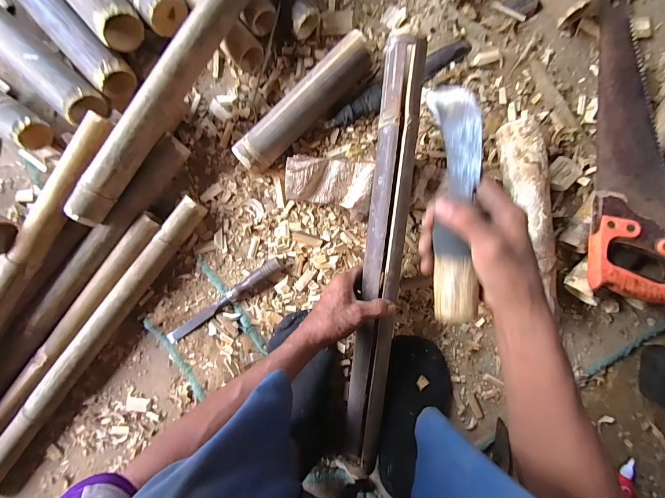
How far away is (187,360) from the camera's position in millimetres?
567

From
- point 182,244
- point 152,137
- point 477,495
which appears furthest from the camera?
point 182,244

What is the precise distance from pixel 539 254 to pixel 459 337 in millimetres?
184

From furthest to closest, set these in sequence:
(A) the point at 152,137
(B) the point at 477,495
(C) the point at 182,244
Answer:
(C) the point at 182,244
(A) the point at 152,137
(B) the point at 477,495

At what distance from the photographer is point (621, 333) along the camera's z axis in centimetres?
53.0

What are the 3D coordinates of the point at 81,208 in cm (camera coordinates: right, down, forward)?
(-37.1, -6.0, 47.8)

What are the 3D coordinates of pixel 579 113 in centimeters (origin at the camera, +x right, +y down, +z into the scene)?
(41.0, -22.6, 53.6)

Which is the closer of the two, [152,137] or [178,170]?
[152,137]

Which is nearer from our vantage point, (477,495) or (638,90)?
(477,495)

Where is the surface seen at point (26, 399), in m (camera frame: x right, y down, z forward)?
(-0.504, 0.249, 0.532)

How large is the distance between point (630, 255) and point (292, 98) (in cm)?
56.3

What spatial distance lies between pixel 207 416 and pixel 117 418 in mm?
354

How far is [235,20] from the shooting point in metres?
0.487

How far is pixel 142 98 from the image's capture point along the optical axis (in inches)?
18.13

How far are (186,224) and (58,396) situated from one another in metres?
0.367

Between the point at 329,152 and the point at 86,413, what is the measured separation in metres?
0.625

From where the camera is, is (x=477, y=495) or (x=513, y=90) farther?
(x=513, y=90)

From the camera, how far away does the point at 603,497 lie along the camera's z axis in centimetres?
27.9

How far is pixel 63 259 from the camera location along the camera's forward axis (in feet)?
1.769

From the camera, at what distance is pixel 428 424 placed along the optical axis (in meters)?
0.367

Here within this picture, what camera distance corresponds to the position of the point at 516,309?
11.71 inches

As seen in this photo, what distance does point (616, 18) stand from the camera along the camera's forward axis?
1.710 feet

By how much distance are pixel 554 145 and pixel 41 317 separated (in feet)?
2.891
